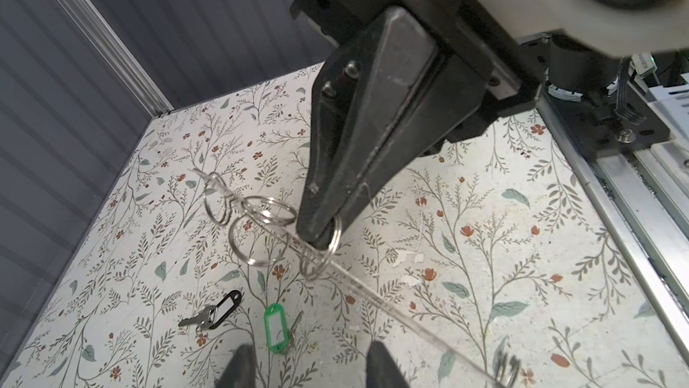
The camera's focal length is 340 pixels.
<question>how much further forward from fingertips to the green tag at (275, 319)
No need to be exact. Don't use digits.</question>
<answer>nineteen centimetres</answer>
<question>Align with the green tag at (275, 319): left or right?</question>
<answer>left</answer>
